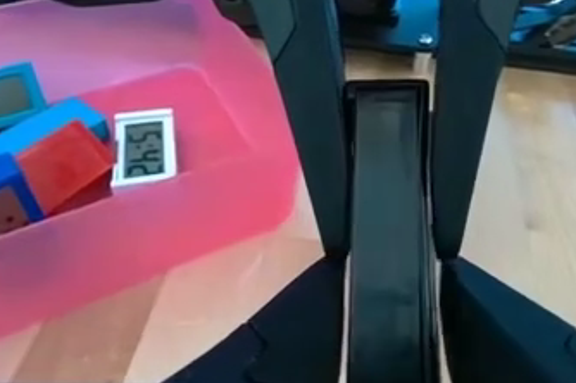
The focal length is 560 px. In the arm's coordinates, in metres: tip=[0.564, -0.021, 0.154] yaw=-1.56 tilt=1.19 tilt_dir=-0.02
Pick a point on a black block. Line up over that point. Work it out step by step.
Black block: at (388, 176)
Where the gripper would land: (389, 278)
Offset right in the picture ≈ -0.003 m
Offset up in the picture ≈ 0.005 m
Picture right, in the arm's axes = (cos(yaw), sin(yaw)) = (cos(-1.56), sin(-1.56)) = (0.011, -1.000)
Picture up, in the arm's axes = (-sin(yaw), cos(yaw)) = (1.000, 0.011)
Move = offset right × picture right + offset up × picture up = -0.003 × (0.011, -1.000) + 0.005 × (1.000, 0.011) = (0.005, 0.003) m
New position = tip + move = (0.564, -0.021) + (0.005, 0.003) = (0.569, -0.018) m
Length of the move = √(0.005² + 0.003²) = 0.006 m
Lined up before the move (within 0.02 m)? 0.006 < 0.02, so yes
